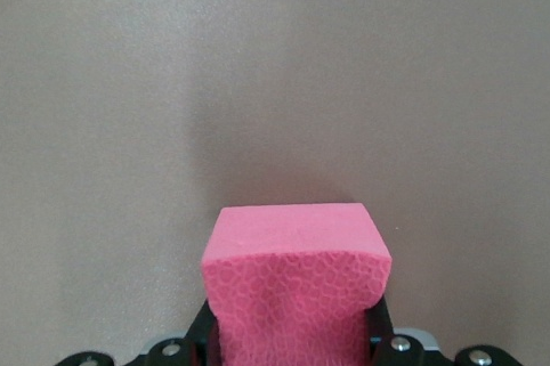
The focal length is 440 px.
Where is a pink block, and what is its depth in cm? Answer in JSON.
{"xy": [293, 271], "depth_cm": 13.2}
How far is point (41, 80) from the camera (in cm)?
17.3
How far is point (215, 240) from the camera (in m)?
0.143
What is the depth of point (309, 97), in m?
0.185
